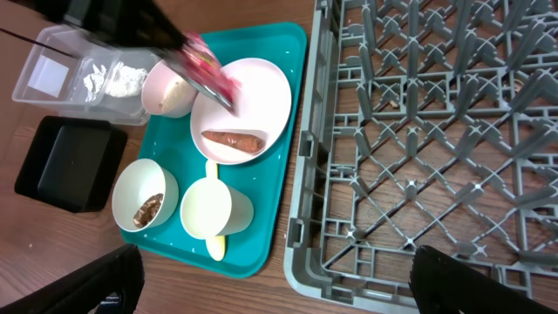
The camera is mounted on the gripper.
the spot at pixel <102, 66> camera range - 68 centimetres
less depth (the spot at pixel <350, 74> vs the spot at pixel <65, 175>) - the spot at pixel <350, 74>
measured depth of the spot at pixel <348, 151> - 38 centimetres
